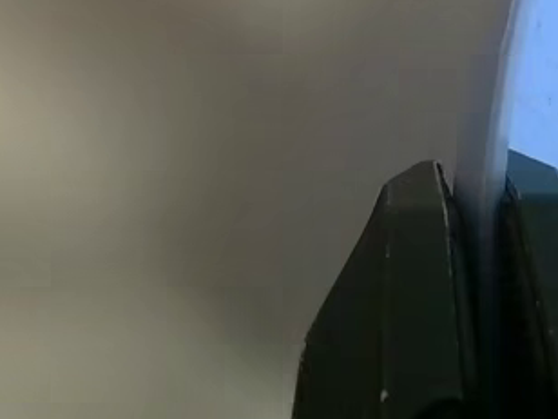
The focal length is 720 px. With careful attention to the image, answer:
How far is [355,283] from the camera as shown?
0.228 feet

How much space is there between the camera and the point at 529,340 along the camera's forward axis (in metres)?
0.063

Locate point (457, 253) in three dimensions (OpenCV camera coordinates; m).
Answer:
(0.018, 0.004, 0.070)

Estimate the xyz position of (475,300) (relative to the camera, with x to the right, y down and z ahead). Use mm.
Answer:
(21, 10, 75)

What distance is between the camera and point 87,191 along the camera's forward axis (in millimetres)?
122

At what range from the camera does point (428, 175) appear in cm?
8.2

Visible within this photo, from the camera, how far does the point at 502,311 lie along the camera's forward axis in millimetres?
71

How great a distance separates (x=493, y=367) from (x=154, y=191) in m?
0.071

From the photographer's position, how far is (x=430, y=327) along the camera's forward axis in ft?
0.211

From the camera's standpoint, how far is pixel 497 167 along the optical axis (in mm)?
75

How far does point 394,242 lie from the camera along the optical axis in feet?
0.232

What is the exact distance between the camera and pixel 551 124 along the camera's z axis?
0.112 m

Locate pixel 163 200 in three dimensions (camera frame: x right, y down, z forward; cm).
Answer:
(-1.9, -0.2, 12.6)
